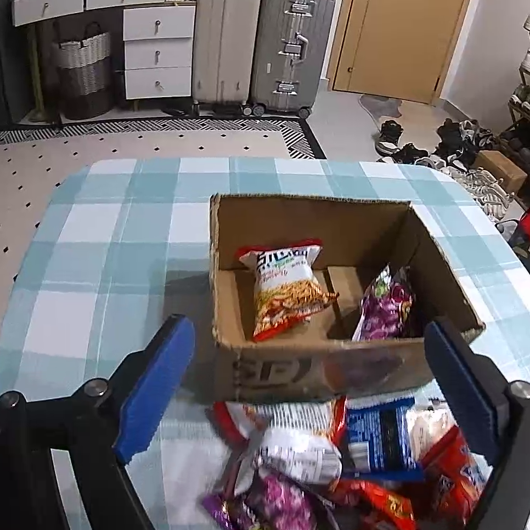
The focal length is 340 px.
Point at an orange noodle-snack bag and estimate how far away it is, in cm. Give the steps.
Position in the image: (285, 292)
Edges: (283, 248), (295, 324)
Size in pixels = √((295 - 283)² + (324 - 248)²) = 77 px
Actual size ≈ 8.6 cm
Distance = focal length · actual size / size in pixels = 340 · 8.6 / 77 = 38.0 cm
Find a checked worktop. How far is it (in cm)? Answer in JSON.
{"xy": [99, 235], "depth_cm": 42.7}
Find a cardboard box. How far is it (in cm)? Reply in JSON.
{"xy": [318, 369], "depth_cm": 24.9}
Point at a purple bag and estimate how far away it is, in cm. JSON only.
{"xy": [387, 306], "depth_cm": 35.5}
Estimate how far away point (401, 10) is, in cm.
224.1
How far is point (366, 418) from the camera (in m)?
0.289
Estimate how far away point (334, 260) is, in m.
0.445
